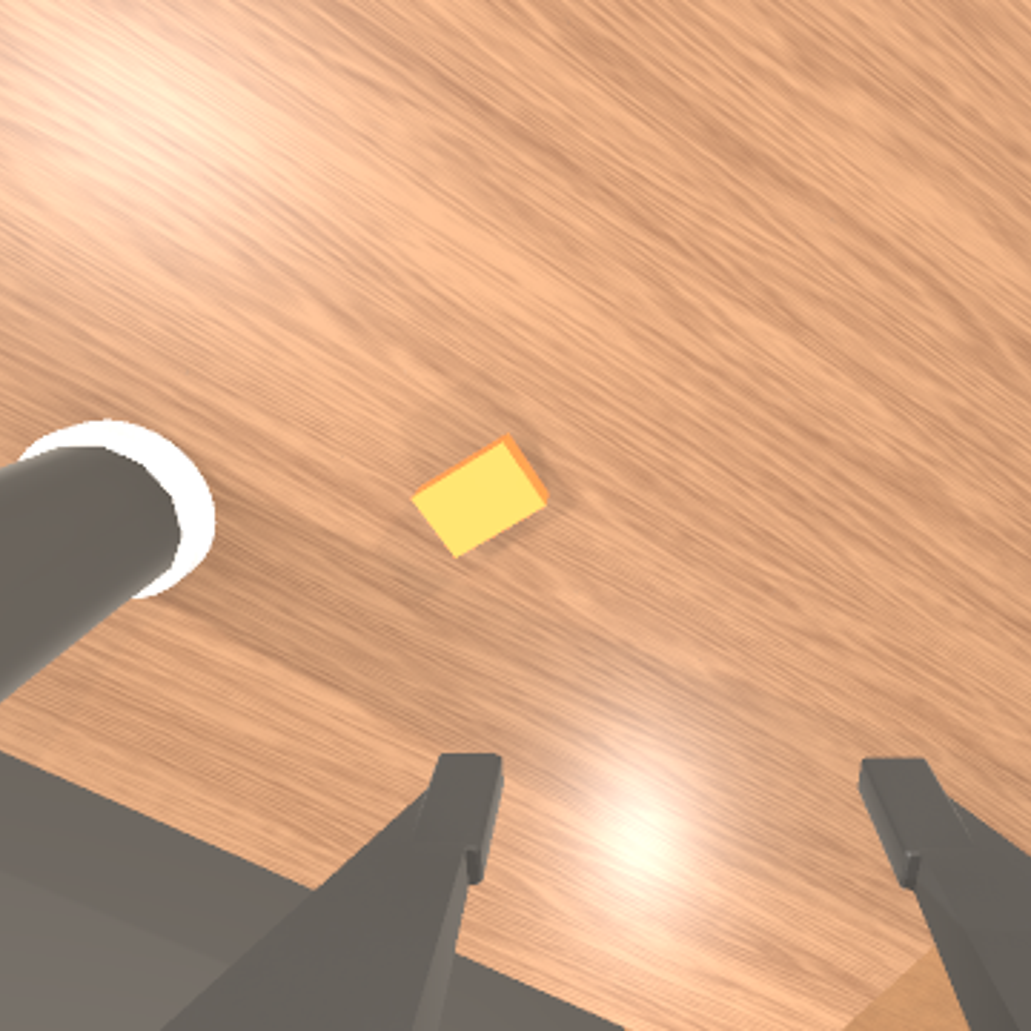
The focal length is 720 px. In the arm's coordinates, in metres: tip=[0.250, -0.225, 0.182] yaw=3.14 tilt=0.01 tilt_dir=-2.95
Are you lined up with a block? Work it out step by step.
Block: at (482, 496)
Going straight down, the gripper lands at: (635, 426)
Gap right in the picture ≈ -0.075 m
Gap up in the picture ≈ -0.030 m
Picture right, in the arm's axes = (cos(yaw), sin(yaw)) = (cos(3.14), sin(3.14)) = (-1.000, 0.002)
Picture up, in the arm's axes = (-sin(yaw), cos(yaw)) = (-0.002, -1.000)
Move = gap right × picture right + gap up × picture up = -0.075 × (-1.000, 0.002) + (-0.030) × (-0.002, -1.000) = (0.075, 0.030) m
New position = tip + move = (0.250, -0.225) + (0.075, 0.030) = (0.325, -0.195) m
Distance to move = √(0.075² + 0.030²) = 0.081 m
Lined up (within 0.02 m)? 0.081 ≥ 0.02, so no
